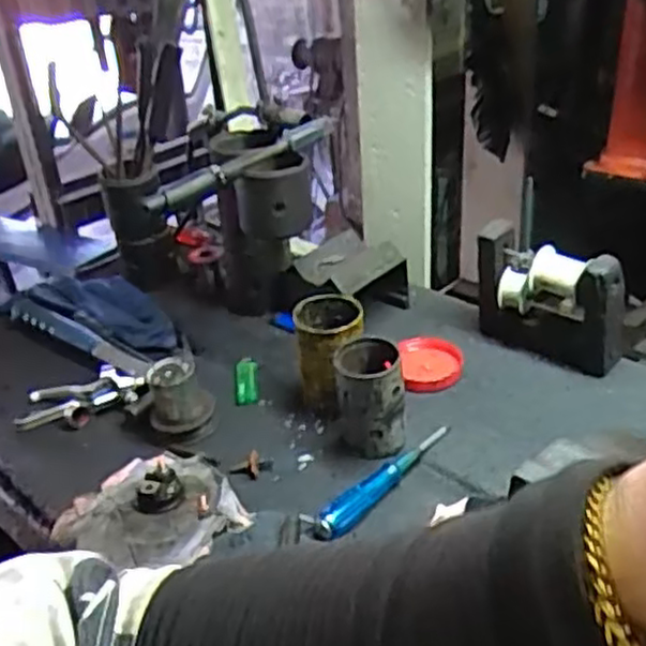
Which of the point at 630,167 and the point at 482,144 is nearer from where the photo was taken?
the point at 630,167

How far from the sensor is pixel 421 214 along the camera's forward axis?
1276mm

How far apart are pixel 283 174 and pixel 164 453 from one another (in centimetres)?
34.3

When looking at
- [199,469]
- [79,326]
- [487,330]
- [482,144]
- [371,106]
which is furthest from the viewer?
[482,144]

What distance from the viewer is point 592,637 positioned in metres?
0.131

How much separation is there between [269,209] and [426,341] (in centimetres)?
25.1

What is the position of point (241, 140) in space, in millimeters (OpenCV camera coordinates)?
(-108, -242, 1044)

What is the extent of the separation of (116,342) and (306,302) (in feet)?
1.019

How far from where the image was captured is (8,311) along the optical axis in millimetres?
1117

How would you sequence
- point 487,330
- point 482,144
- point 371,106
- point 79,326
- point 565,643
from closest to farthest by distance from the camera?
point 565,643
point 487,330
point 79,326
point 371,106
point 482,144

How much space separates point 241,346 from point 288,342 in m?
0.073

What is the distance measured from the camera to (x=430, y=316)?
3.338ft

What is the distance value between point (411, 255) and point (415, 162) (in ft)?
0.675

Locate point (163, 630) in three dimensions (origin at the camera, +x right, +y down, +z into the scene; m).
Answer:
(-0.049, 0.094, 0.237)

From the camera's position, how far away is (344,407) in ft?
2.629

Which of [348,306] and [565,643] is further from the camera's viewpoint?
[348,306]

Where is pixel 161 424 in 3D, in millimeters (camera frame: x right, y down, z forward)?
(-181, 114, 868)

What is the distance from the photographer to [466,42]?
4.338 ft

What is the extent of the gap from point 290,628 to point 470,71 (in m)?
1.254

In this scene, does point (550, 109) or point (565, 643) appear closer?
point (565, 643)

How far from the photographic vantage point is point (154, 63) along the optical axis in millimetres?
1163

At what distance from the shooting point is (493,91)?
1.288 meters

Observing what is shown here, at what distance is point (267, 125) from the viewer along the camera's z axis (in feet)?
3.362
